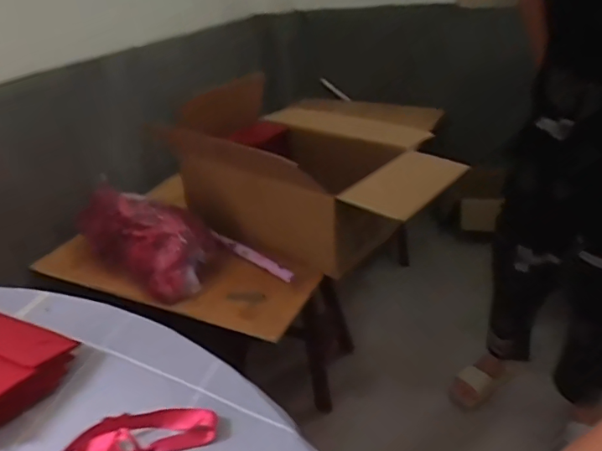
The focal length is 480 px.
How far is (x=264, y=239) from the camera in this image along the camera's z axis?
1.44 m

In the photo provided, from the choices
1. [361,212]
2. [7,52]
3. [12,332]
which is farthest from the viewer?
[7,52]

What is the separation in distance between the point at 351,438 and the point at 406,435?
0.608ft

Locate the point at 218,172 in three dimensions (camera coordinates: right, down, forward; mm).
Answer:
(-242, -156, 1414)

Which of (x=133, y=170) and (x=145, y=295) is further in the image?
(x=133, y=170)

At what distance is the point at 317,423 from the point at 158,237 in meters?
0.79

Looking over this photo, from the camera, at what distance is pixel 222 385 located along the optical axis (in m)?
0.54

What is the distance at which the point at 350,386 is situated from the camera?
60.79 inches

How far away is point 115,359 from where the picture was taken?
0.59 m

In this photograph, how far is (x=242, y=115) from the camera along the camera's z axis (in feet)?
6.01

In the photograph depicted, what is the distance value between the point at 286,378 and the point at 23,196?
945mm

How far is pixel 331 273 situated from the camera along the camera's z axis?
51.60 inches

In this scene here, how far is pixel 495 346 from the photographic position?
158.2 centimetres

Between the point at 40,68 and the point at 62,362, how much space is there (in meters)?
1.00

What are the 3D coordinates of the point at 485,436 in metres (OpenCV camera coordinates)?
(0.482, 0.550, 1.260)

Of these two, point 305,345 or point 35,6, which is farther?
point 305,345

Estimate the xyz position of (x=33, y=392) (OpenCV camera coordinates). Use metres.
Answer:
(-0.297, 0.186, 0.537)

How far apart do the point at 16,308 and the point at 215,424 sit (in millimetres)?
410

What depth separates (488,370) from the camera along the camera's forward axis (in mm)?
1627

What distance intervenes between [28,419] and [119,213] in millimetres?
882

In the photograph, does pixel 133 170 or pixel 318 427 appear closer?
pixel 318 427

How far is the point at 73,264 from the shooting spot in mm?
1440

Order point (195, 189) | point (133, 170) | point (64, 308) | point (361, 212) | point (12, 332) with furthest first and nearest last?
point (133, 170) → point (195, 189) → point (361, 212) → point (64, 308) → point (12, 332)
